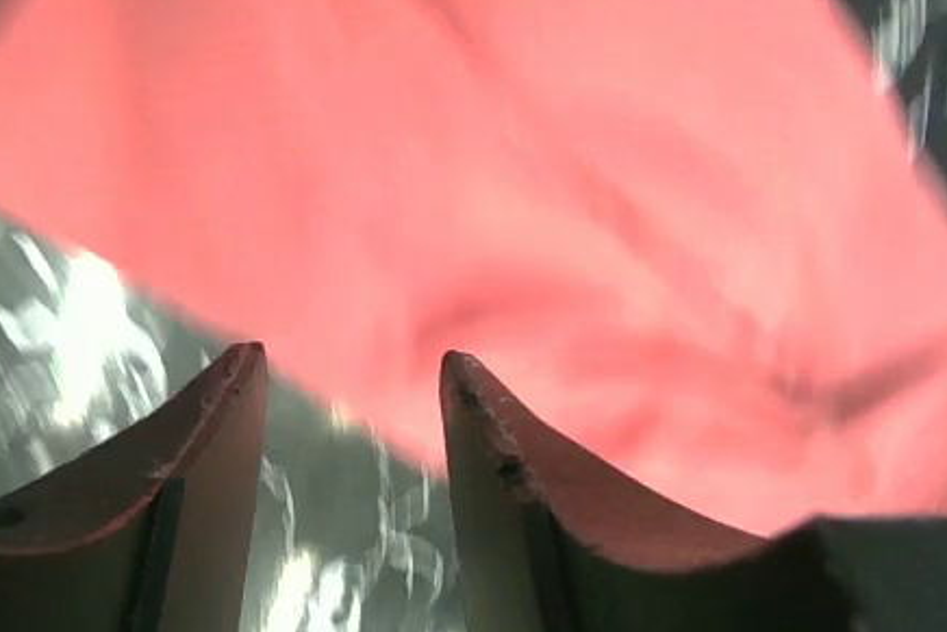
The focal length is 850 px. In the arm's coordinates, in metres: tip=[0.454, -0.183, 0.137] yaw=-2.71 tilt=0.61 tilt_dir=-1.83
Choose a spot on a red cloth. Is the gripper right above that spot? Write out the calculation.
Red cloth: pixel (426, 51)
Going straight down, the gripper lands at: (190, 174)
Gap right in the picture ~ 0.073 m
Gap up in the picture ~ 0.034 m
Picture right, in the arm's axes = (cos(yaw), sin(yaw)) = (cos(-2.71), sin(-2.71)) = (-0.908, -0.418)
Picture up, in the arm's axes = (-sin(yaw), cos(yaw)) = (0.418, -0.908)
Move = gap right * picture right + gap up * picture up = 0.073 * (-0.908, -0.418) + 0.034 * (0.418, -0.908) = (-0.052, -0.061) m
Target = tip + move = (0.454, -0.183) + (-0.052, -0.061) = (0.402, -0.244) m
Length of the move = sqrt((-0.052)**2 + (-0.061)**2) = 0.080 m
Lined up (within 0.02 m)? 0.080 >= 0.02, so no
